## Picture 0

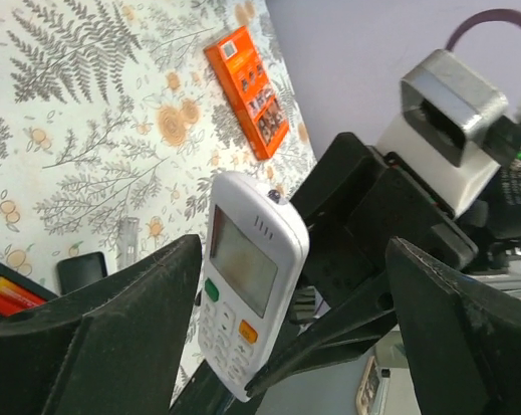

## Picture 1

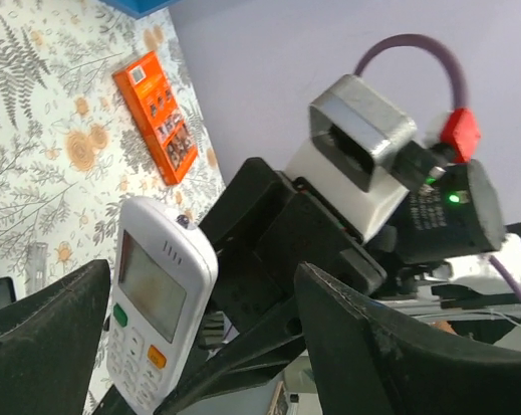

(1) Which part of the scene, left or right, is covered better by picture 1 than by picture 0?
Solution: right
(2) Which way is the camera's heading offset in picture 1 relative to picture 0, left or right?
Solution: right
